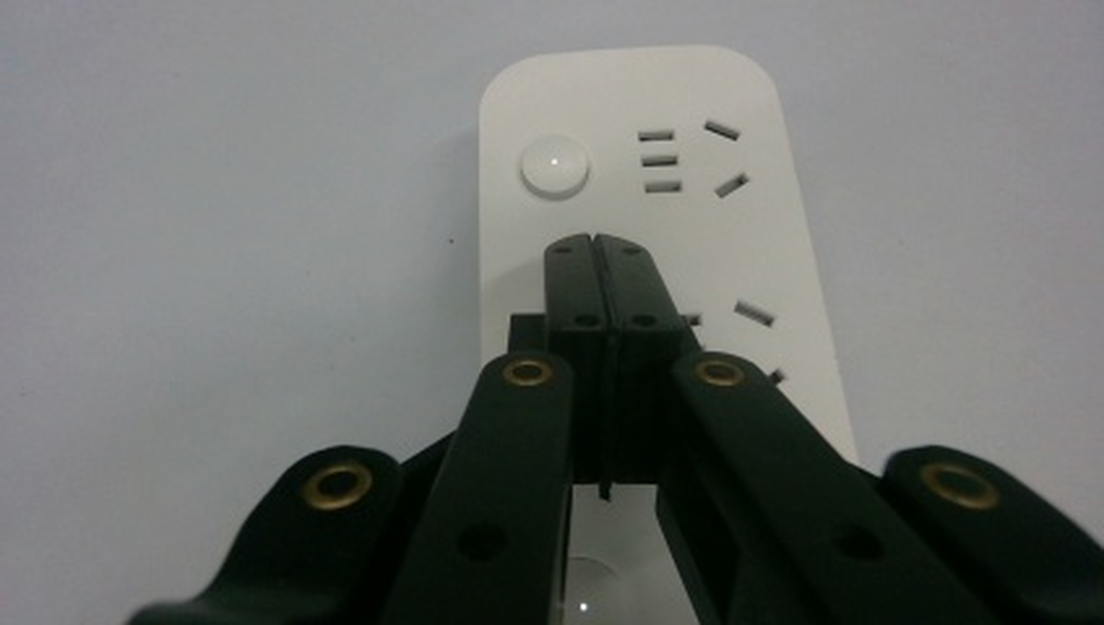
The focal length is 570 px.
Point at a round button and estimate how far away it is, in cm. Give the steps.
Pixel: (553, 157)
Opposite edges: (522, 167), (587, 167)
Span in the image = 587 − 522 = 65 px
True span ≈ 1.4 cm
Distance from the camera = focal length × true span / span in the image = 570 × 1.4 / 65 = 12.3 cm
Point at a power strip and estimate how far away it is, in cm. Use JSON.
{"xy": [634, 144], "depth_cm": 12.7}
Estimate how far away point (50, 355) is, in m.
0.150
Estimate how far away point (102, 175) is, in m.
0.170
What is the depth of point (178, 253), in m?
0.159
